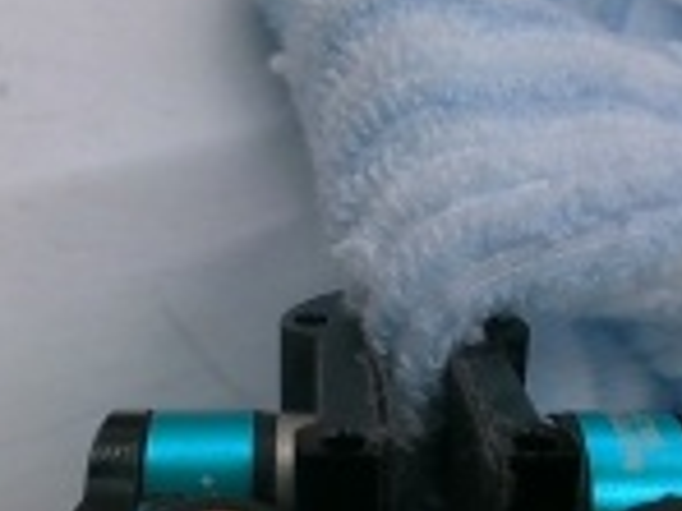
Q: How much farther from the camera is the spot at pixel <168, 121> than the spot at pixel <541, 453>?
A: Close to 11.9 cm.
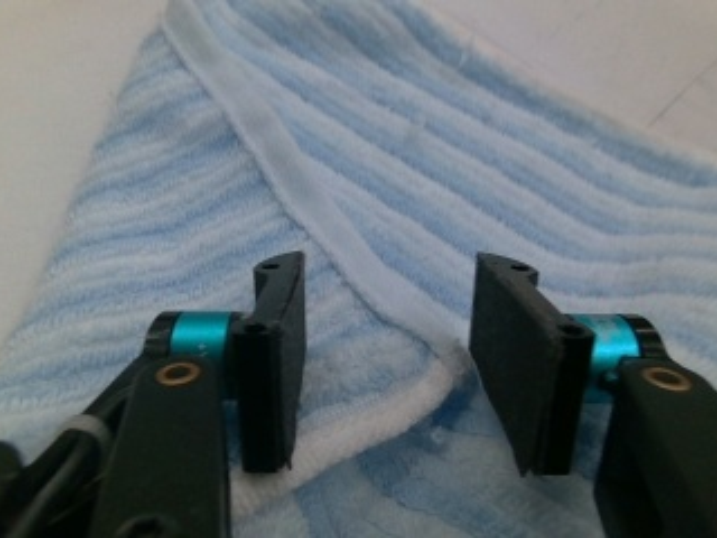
Q: How much farther from the camera is the spot at pixel <261, 28> than the spot at pixel <359, 402>?
A: Close to 9.4 cm.
